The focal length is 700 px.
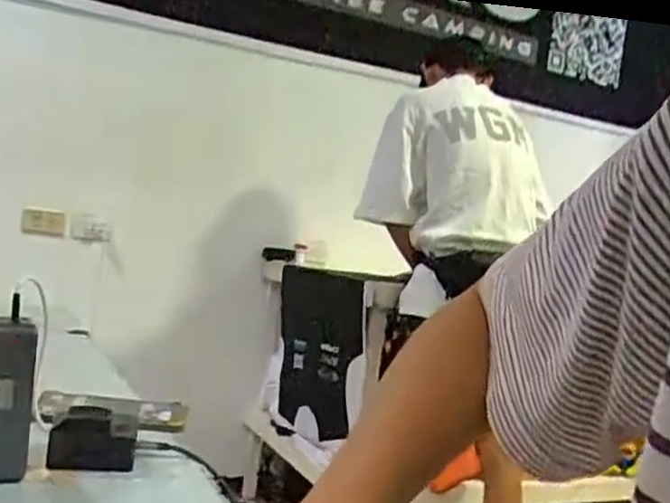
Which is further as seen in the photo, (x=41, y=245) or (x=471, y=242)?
(x=41, y=245)

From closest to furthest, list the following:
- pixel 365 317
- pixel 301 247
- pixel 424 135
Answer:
pixel 424 135 → pixel 365 317 → pixel 301 247

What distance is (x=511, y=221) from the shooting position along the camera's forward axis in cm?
164.8

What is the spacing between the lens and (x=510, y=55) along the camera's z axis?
2417mm

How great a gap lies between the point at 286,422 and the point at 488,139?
105.3 cm

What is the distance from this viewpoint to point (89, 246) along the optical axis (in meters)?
2.168

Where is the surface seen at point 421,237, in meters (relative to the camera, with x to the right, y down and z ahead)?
(0.186, -0.030, 1.515)

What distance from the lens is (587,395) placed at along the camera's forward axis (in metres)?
0.319

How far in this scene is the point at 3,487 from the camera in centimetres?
55.3

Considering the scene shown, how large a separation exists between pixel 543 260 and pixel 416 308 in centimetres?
130.8

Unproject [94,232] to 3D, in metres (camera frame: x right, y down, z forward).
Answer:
(-0.733, -0.059, 2.100)

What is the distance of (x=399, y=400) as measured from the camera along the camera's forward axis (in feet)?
1.265

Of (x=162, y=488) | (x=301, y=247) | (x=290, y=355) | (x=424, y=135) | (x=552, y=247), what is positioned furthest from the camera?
(x=301, y=247)

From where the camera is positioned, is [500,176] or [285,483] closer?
[500,176]

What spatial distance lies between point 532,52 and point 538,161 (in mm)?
904

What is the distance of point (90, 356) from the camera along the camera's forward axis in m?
1.249

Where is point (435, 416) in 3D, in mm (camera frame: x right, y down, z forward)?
(54, 90, 383)

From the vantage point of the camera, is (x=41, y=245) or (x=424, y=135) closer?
(x=424, y=135)

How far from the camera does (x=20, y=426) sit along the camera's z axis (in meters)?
0.570

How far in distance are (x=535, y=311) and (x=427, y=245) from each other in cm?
118.6

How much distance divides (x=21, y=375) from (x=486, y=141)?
4.181ft

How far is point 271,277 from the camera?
2.183m

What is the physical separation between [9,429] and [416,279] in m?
1.191
